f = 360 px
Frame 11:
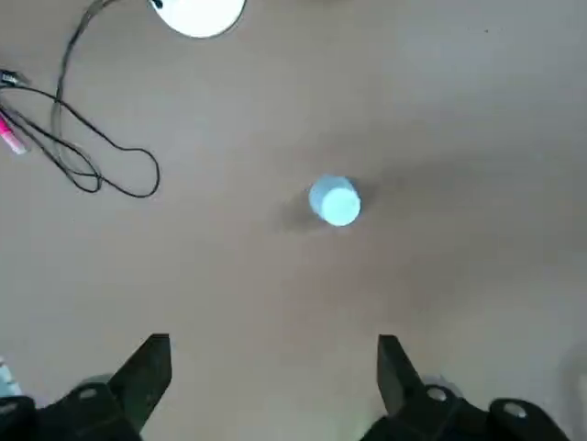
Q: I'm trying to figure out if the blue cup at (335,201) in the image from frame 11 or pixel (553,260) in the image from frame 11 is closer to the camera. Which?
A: The blue cup at (335,201) in the image from frame 11.
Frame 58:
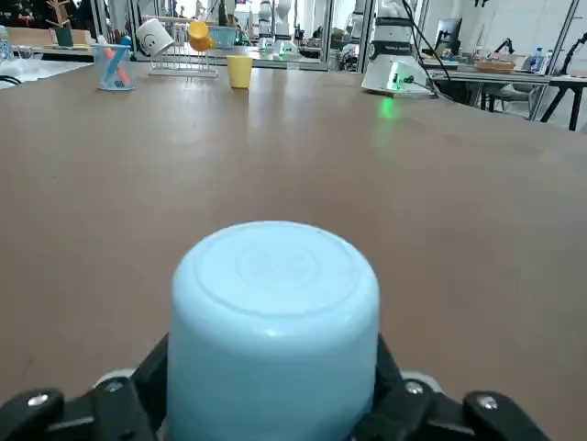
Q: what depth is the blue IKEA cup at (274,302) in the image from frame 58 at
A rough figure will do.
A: Around 88 millimeters.
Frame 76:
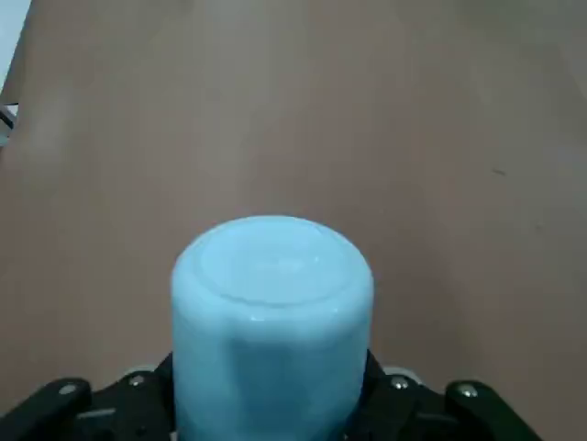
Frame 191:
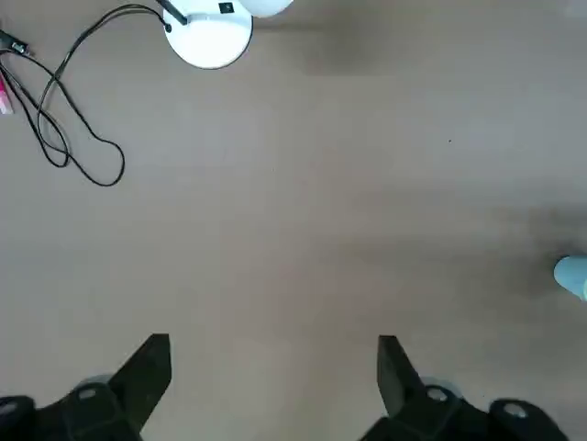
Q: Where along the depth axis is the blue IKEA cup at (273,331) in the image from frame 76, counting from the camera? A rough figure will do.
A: Around 78 millimeters.
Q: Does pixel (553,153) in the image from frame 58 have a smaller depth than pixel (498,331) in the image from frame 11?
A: Yes.
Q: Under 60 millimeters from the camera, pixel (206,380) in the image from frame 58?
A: No.
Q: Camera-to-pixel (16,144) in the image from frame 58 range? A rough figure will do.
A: Around 437 millimeters.
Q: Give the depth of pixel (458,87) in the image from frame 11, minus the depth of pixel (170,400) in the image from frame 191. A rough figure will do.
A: -122 millimeters.
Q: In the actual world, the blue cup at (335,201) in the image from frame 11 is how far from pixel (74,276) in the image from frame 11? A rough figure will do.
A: Around 455 millimeters.
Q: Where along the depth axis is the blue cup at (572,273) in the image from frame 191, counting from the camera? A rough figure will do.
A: Around 573 millimeters.
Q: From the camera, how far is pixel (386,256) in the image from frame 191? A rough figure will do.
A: Around 628 millimeters.
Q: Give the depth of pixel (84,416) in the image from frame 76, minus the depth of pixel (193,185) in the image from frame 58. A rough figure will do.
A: -261 millimeters.
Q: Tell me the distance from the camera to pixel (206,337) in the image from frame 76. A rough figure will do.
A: Around 82 millimeters.
